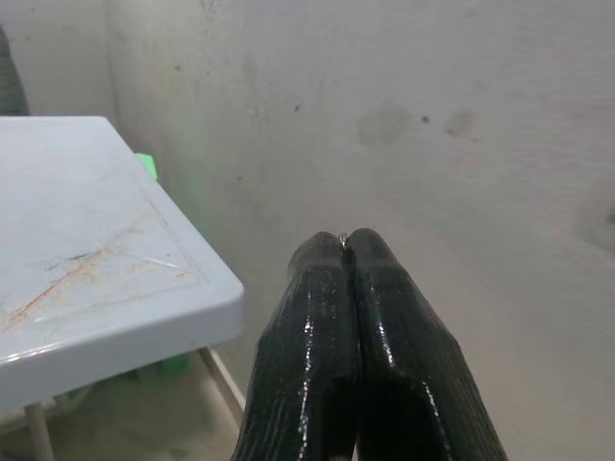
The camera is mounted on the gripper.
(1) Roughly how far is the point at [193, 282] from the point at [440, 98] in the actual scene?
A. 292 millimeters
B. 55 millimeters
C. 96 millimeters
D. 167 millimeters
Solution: A. 292 millimeters
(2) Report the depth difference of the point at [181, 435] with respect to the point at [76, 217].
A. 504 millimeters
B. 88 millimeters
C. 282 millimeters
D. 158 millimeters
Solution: A. 504 millimeters
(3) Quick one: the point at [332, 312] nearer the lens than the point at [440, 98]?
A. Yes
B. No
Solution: A. Yes
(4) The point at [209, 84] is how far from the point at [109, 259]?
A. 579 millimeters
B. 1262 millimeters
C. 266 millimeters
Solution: A. 579 millimeters
